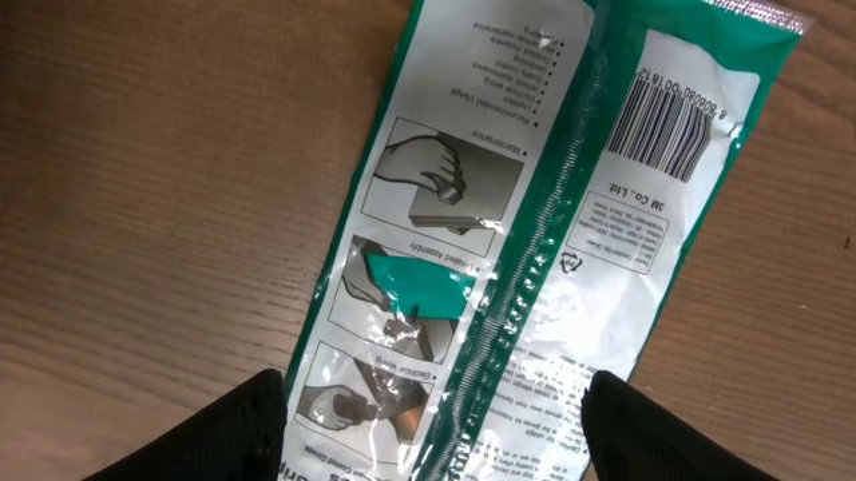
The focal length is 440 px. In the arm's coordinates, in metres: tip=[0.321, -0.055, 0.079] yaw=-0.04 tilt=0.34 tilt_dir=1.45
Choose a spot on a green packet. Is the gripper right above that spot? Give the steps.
Green packet: pixel (569, 114)
Spot straight below the gripper: (423, 304)
Error right in the picture ~ 0.051 m
Error up in the picture ~ 0.072 m
Picture right, in the arm's axes = (cos(yaw), sin(yaw)) = (cos(-0.04), sin(-0.04)) = (0.999, -0.040)
Picture up, in the arm's axes = (-sin(yaw), cos(yaw)) = (0.040, 0.999)
Move = error right * picture right + error up * picture up = 0.051 * (0.999, -0.040) + 0.072 * (0.040, 0.999) = (0.054, 0.070) m
Goal = tip + move = (0.321, -0.055) + (0.054, 0.070) = (0.375, 0.015) m
Length of the move = sqrt(0.054**2 + 0.070**2) = 0.088 m
Lined up (within 0.02 m)? 0.088 >= 0.02, so no
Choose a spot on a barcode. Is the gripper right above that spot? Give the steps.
Barcode: pixel (661, 131)
Spot straight below the gripper: (423, 304)
Error right in the picture ~ 0.084 m
Error up in the picture ~ 0.066 m
Picture right, in the arm's axes = (cos(yaw), sin(yaw)) = (cos(-0.04), sin(-0.04)) = (0.999, -0.040)
Picture up, in the arm's axes = (-sin(yaw), cos(yaw)) = (0.040, 0.999)
Move = error right * picture right + error up * picture up = 0.084 * (0.999, -0.040) + 0.066 * (0.040, 0.999) = (0.087, 0.063) m
Goal = tip + move = (0.321, -0.055) + (0.087, 0.063) = (0.408, 0.008) m
Length of the move = sqrt(0.087**2 + 0.063**2) = 0.107 m
Lined up (within 0.02 m)? 0.107 >= 0.02, so no
